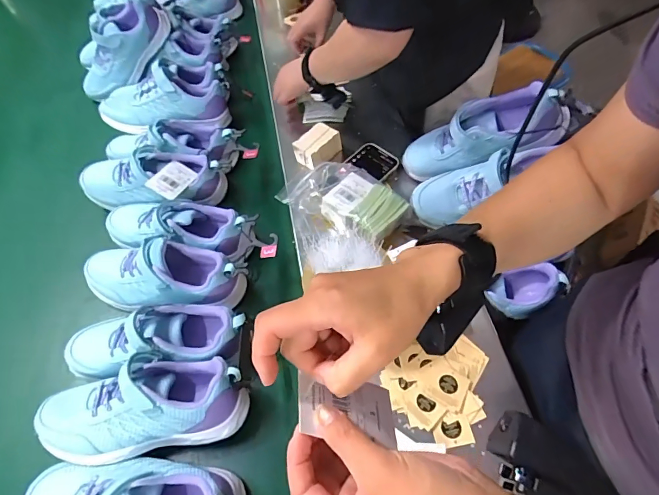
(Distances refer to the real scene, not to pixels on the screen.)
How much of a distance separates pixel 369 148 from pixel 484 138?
0.695ft

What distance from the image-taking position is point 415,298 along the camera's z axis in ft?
0.857

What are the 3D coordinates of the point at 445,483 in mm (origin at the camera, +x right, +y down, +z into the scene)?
(63, 129, 223)

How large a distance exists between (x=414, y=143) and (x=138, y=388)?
20.74 inches

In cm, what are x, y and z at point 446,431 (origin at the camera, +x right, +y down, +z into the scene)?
(13.6, 21.5, 47.6)

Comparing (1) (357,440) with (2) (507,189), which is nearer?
(1) (357,440)

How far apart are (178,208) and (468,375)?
0.483m

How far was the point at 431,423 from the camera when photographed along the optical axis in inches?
18.78

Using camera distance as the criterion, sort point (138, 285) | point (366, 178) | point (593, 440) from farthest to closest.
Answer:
1. point (366, 178)
2. point (138, 285)
3. point (593, 440)

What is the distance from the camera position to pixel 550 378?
0.491 metres

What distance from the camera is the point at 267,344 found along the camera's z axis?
0.244 m

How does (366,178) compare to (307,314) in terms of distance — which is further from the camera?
(366,178)

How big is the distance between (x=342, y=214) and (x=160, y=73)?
48.2 centimetres

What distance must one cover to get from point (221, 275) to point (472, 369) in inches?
13.77

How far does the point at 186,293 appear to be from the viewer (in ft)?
1.890

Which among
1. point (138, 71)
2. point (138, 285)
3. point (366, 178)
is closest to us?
point (138, 285)

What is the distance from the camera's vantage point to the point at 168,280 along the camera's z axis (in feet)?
1.850

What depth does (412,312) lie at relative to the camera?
0.259 meters

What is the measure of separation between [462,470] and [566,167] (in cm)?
24.7

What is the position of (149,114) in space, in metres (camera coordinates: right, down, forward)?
(-0.343, -0.254, 0.779)

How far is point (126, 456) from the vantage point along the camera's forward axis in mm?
474

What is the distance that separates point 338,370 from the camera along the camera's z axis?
0.808 ft

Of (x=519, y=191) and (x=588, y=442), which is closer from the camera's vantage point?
(x=519, y=191)
